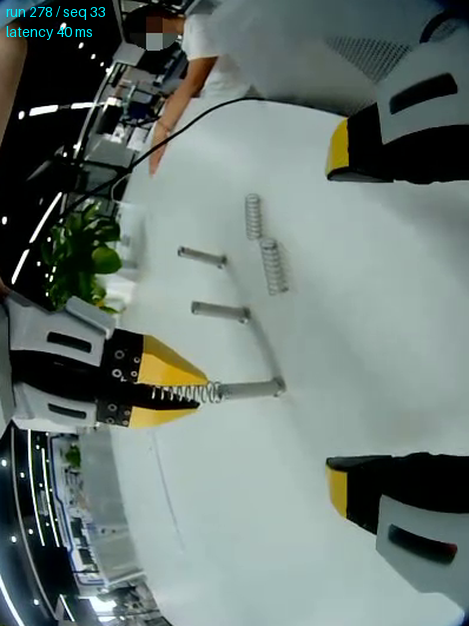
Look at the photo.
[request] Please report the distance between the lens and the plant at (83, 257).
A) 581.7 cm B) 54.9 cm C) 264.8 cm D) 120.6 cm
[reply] B) 54.9 cm
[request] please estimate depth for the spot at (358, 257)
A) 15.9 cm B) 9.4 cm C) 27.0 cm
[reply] A) 15.9 cm
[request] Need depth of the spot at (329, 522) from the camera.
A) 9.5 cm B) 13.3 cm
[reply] B) 13.3 cm
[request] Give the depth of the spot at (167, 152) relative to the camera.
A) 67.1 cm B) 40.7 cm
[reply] A) 67.1 cm
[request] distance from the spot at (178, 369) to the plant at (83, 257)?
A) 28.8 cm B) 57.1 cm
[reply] B) 57.1 cm
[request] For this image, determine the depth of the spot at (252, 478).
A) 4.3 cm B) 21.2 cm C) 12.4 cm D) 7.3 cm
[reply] B) 21.2 cm
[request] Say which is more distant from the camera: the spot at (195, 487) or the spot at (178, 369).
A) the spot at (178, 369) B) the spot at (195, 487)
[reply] B) the spot at (195, 487)
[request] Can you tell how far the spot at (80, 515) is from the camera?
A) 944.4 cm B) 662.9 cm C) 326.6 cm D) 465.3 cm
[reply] C) 326.6 cm
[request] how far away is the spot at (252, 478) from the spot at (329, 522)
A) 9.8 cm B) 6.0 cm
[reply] A) 9.8 cm
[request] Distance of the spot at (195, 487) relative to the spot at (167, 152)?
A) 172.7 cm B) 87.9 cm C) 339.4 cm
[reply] B) 87.9 cm
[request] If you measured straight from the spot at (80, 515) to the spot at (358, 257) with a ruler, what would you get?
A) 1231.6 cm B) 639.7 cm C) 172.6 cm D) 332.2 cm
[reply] B) 639.7 cm
